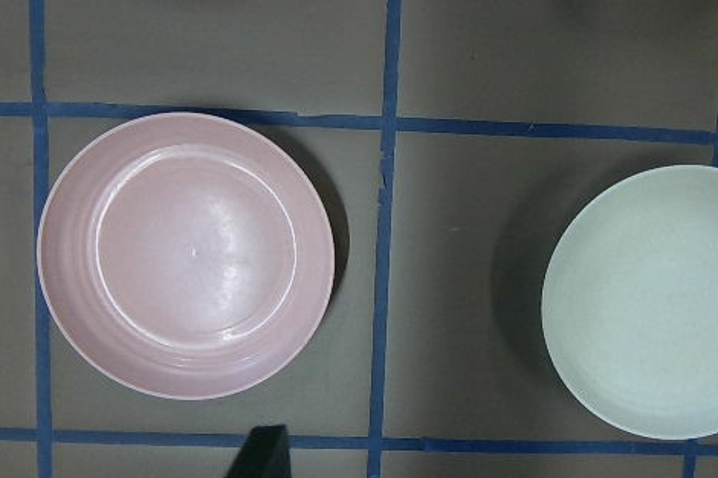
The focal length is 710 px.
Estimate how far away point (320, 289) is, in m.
0.506
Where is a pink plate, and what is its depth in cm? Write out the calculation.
Position in the image: (185, 239)
Opposite edges: (81, 151), (290, 360)
Span in pixels = sqrt((290 - 81)^2 + (360 - 151)^2) = 296 px
True span: about 20.2 cm
Depth = focal length * true span / span in pixels = 710 * 20.2 / 296 = 48.5 cm
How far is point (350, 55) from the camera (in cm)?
50.0
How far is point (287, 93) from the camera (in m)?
0.501
